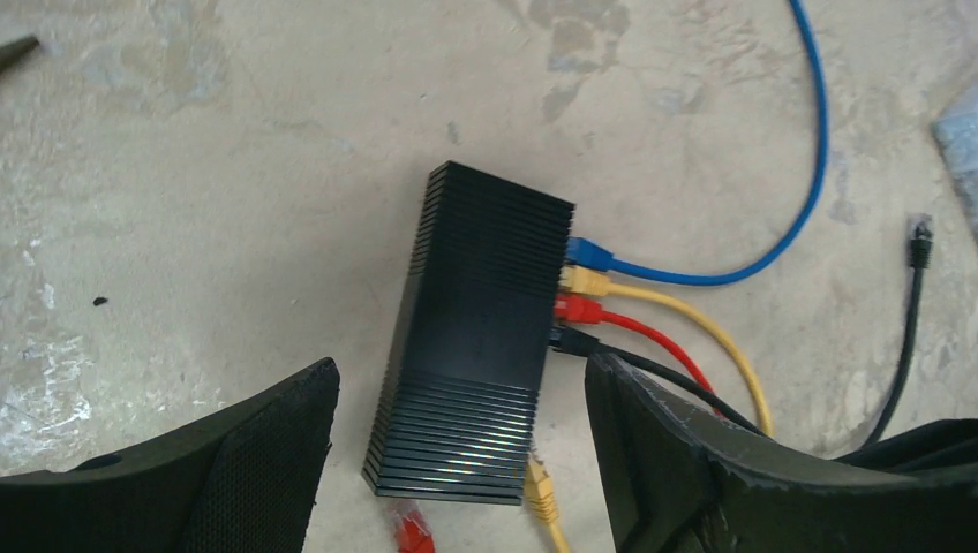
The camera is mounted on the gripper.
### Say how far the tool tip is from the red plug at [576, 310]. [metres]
0.107 metres

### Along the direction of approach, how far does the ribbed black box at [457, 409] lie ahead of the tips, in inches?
0.7 inches

